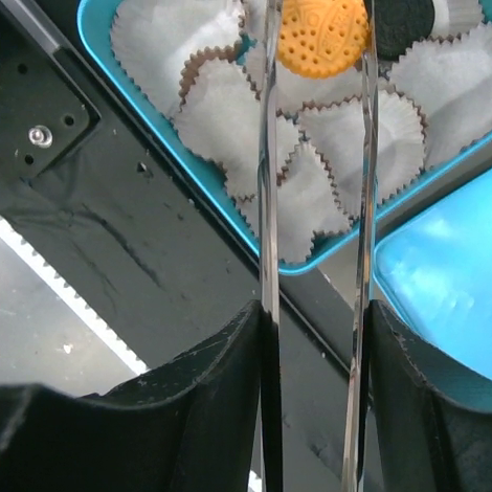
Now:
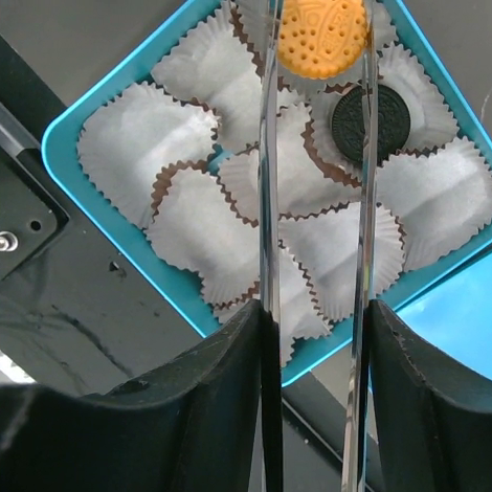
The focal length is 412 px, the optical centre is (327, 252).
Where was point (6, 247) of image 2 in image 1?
[41, 141]
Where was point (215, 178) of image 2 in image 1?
[240, 68]
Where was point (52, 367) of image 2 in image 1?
[81, 267]
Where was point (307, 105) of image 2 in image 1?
out of view
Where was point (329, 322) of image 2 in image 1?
[349, 218]
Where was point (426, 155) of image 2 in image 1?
[450, 41]
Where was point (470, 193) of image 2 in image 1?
out of view
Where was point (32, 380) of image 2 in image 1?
[63, 280]
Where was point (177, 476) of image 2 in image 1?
on the gripper
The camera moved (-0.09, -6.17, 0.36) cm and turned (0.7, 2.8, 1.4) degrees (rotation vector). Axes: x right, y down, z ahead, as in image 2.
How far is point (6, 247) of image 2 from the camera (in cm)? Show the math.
Match in image 1: (41, 141)
Lens distortion: small
Corrected for the turn = (41, 141) rotated by (-0.7, -2.8, -1.4) degrees = (8, 150)
Disparity in y = 150 − 247 = -97 px
Pixels from centre = 150 − 252 = -102 px
Depth = (focal length × move down − pixels from centre × move ahead) ÷ disparity = (412 × (-6.17) − (-102) × 0.36) ÷ (-97) = (-2542.04 − (-36.72)) ÷ (-97) = -2505.32 ÷ (-97) = 25.8 cm
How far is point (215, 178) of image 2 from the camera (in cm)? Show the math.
Match in image 1: (240, 68)
Lens distortion: small
Corrected for the turn = (240, 68) rotated by (-0.7, -2.8, -1.4) degrees = (215, 74)
Disparity in y = 74 − 178 = -104 px
Pixels from centre = 74 − 252 = -178 px
Depth = (focal length × move down − pixels from centre × move ahead) ÷ disparity = (412 × (-6.17) − (-178) × 0.36) ÷ (-104) = (-2542.04 − (-64.08)) ÷ (-104) = -2477.96 ÷ (-104) = 23.8 cm
